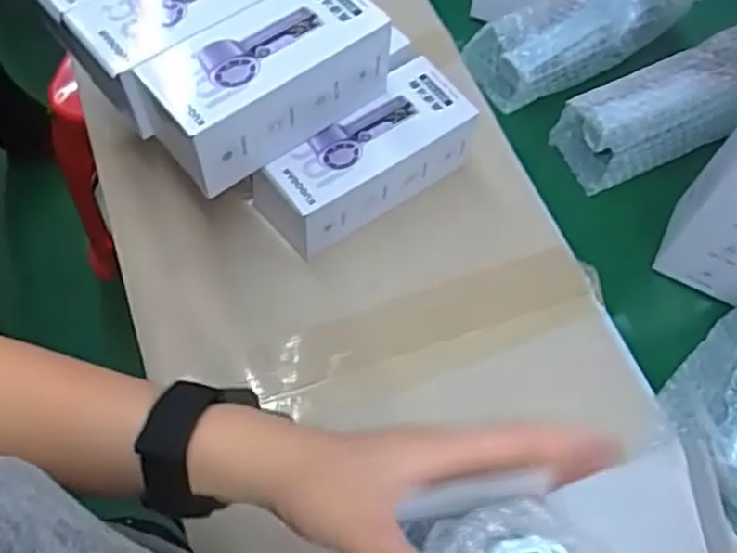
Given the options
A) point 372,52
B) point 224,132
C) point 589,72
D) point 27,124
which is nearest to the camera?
point 224,132

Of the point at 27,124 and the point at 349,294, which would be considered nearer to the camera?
the point at 349,294

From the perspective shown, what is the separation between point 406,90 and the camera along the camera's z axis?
55.5 cm

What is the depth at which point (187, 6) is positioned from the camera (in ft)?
1.598

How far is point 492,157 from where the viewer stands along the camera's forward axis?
0.593 m

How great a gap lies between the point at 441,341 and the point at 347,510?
11.25 inches

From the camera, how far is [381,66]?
1.726 ft

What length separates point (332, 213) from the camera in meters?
0.520

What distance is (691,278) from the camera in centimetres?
56.6

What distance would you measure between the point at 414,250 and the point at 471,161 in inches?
3.68

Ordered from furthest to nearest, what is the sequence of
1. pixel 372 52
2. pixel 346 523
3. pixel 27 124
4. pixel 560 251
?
pixel 27 124, pixel 560 251, pixel 372 52, pixel 346 523

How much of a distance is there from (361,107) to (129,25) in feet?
0.568

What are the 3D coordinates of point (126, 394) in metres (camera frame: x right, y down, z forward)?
(-0.107, 0.052, 0.321)

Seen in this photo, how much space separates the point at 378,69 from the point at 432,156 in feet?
0.264

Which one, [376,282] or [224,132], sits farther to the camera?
[376,282]

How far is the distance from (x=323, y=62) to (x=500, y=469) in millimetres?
308

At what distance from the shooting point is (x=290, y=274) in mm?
551

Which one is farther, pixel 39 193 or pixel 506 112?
pixel 39 193

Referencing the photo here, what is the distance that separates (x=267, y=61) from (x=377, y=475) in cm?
30.0

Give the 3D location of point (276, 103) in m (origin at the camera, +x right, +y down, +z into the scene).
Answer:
(-0.061, -0.115, 0.470)

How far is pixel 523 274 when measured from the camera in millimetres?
563

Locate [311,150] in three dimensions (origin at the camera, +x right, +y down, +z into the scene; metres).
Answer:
(-0.042, -0.093, 0.525)

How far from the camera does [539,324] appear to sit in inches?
21.58
